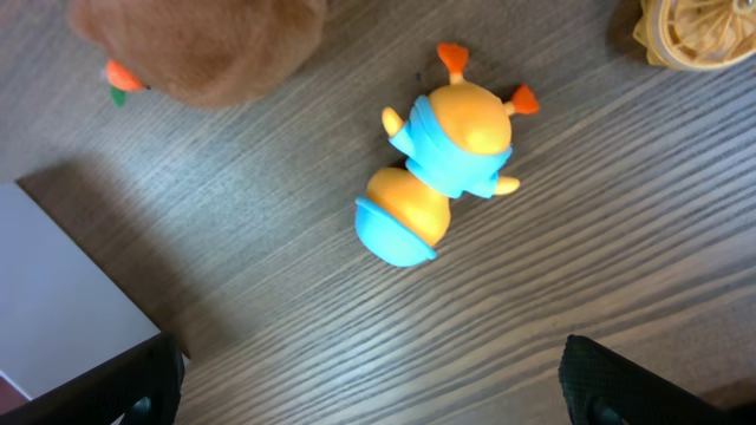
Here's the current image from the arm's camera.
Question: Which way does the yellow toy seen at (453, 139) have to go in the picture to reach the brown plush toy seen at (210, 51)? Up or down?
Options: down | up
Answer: up

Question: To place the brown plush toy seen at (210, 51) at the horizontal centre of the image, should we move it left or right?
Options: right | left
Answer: right

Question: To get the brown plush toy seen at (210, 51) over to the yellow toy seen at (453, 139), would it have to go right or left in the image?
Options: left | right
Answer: right

